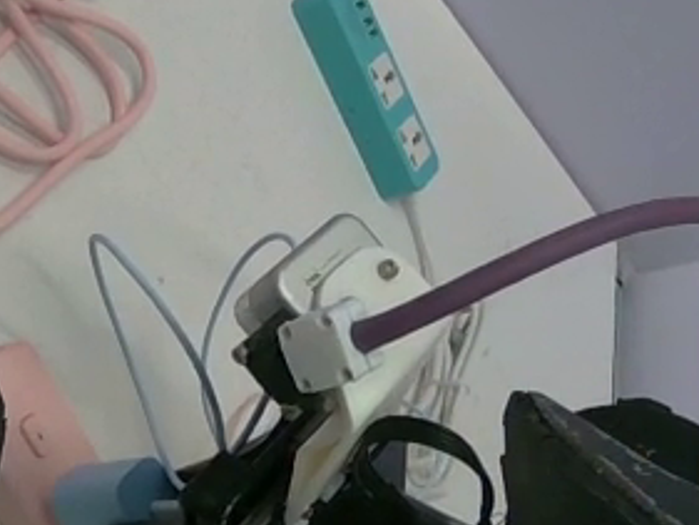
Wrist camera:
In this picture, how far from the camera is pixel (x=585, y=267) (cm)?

roughly 102.9 centimetres

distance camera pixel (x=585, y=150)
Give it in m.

roughly 1.011 metres

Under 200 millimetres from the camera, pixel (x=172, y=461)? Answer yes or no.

no

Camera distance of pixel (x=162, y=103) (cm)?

roughly 54.7 centimetres

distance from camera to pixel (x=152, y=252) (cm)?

roughly 51.7 centimetres

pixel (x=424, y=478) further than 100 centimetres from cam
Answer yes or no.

no

